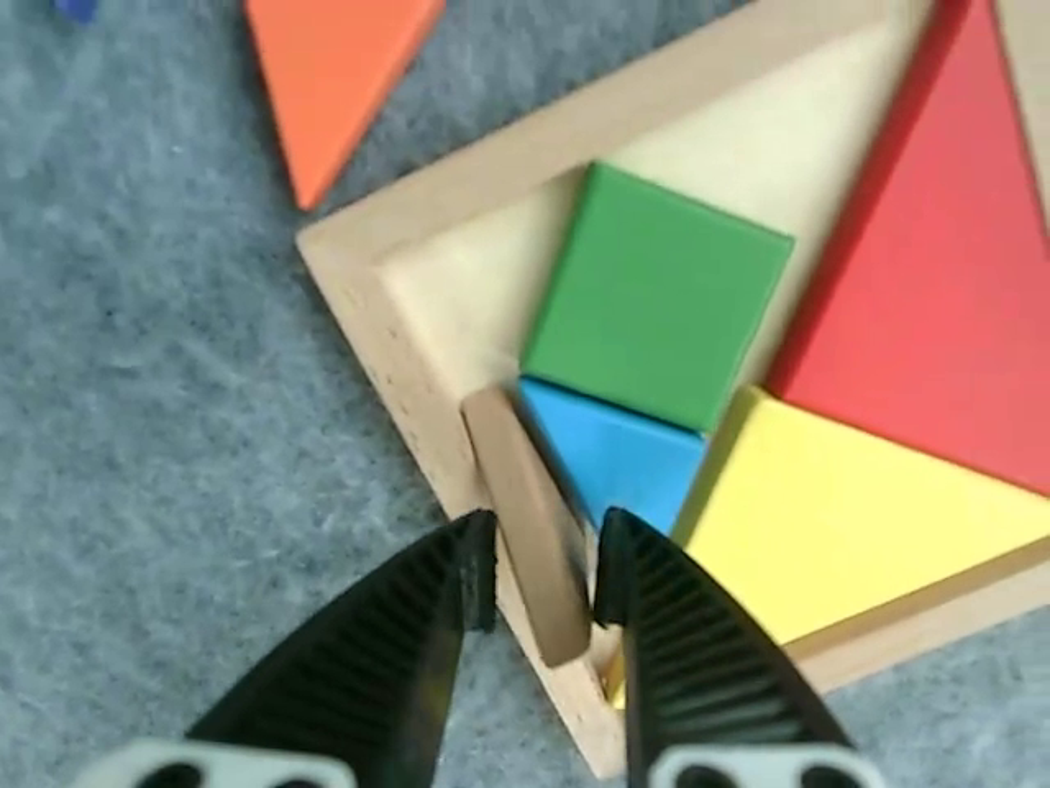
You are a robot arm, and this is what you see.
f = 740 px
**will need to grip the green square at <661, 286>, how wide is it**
Somewhere near 3.5 cm.

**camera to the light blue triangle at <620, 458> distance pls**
It's 12.8 cm away.

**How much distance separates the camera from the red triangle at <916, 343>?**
12.5 cm.

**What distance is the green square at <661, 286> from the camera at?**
I'd say 11.9 cm.

